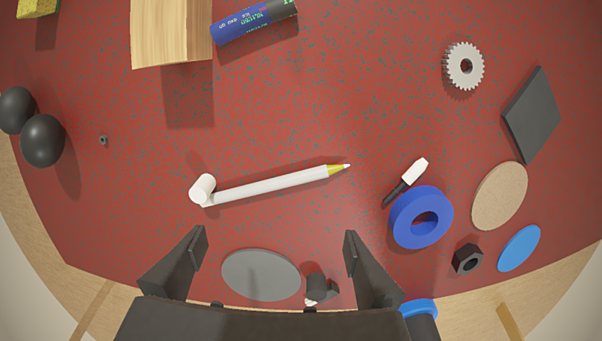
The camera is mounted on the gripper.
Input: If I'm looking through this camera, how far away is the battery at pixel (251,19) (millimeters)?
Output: 149
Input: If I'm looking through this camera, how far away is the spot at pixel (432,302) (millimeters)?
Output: 306
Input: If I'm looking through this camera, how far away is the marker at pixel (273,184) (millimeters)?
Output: 214
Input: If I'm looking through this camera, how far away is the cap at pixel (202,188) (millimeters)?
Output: 201
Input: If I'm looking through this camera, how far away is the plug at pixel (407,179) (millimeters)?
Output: 208
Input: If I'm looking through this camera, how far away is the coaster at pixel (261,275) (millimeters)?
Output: 277
